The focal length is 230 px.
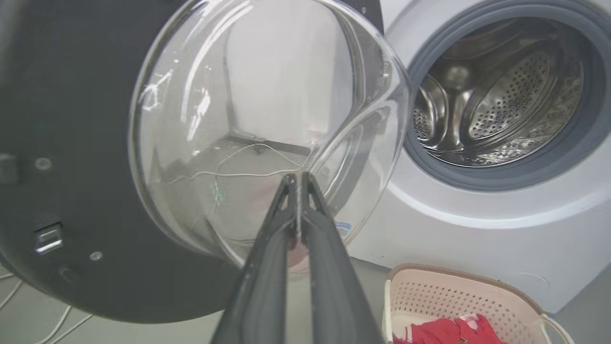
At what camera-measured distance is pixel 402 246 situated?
1.941 feet

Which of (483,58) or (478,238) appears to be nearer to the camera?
(478,238)

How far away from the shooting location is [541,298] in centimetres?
52.1

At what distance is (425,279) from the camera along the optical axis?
0.52m

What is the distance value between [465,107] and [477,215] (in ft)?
1.33

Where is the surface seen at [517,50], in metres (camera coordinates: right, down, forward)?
(0.578, -0.312, 0.601)

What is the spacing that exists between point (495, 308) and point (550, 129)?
38.9 centimetres

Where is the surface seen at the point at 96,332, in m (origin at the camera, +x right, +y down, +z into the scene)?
(-0.487, 0.392, 0.522)

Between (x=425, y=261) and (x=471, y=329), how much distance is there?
0.16 metres

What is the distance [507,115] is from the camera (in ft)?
2.23

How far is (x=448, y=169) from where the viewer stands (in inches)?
19.32

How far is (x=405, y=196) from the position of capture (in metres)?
0.53

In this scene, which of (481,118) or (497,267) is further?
(481,118)

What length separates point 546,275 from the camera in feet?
1.61

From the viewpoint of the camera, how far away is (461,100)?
73.5cm

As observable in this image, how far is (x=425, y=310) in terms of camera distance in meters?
0.55

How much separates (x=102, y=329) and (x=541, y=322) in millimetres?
935

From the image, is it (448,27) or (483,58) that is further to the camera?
(483,58)

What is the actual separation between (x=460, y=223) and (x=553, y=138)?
9.31 inches

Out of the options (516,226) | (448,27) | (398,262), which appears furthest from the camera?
(398,262)

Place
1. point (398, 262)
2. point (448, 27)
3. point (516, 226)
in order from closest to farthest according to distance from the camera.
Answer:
point (448, 27)
point (516, 226)
point (398, 262)

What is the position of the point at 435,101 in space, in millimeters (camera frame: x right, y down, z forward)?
(434, -213, 762)

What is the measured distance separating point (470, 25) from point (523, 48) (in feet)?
1.26
